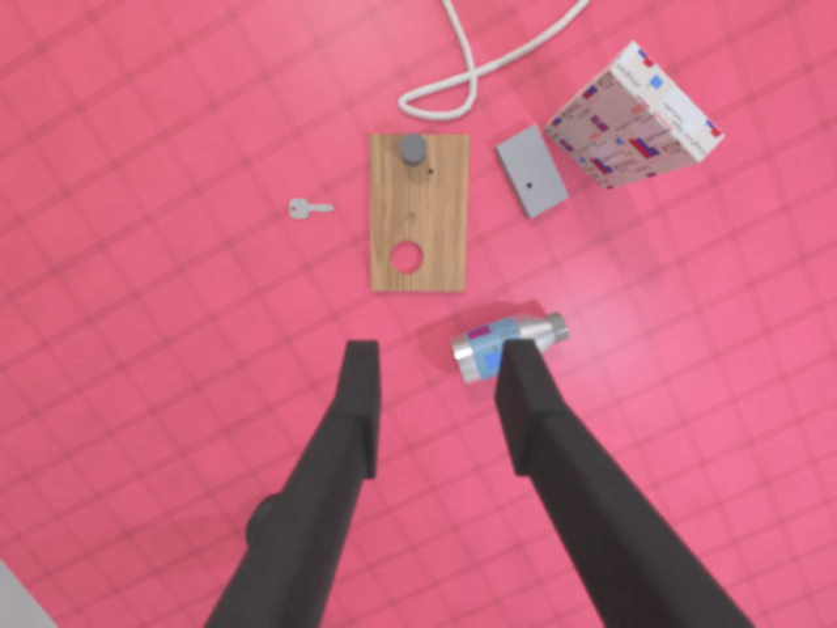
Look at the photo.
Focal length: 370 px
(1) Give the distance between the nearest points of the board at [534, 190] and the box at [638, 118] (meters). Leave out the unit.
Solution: 0.008
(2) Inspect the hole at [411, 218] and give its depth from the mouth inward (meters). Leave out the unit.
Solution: 0.004
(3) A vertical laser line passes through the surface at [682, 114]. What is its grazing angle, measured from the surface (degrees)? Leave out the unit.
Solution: 90
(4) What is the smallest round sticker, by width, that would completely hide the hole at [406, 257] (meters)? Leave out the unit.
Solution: 0.034
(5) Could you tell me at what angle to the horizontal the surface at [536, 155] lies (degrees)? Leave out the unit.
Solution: 0
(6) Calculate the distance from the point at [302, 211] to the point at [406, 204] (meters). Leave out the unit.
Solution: 0.103
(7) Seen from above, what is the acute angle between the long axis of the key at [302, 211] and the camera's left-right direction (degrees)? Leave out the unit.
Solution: 0
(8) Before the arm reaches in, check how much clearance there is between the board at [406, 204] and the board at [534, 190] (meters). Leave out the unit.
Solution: 0.025
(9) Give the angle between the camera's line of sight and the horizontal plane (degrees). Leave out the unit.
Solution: 80
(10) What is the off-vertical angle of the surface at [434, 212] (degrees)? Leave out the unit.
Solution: 90
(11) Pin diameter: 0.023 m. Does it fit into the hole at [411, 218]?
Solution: no
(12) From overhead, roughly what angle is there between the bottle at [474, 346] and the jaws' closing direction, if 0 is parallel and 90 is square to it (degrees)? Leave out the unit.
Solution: 20
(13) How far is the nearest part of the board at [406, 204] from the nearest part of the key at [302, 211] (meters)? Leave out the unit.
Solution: 0.037
